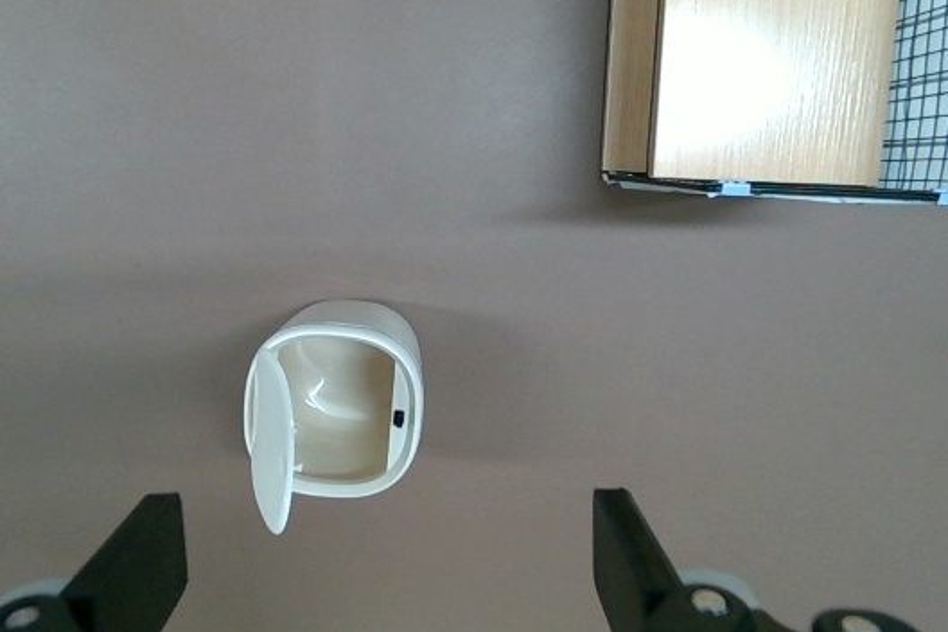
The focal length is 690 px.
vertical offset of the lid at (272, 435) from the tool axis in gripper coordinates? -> 132 mm down
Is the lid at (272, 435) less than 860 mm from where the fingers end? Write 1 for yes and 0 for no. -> 1
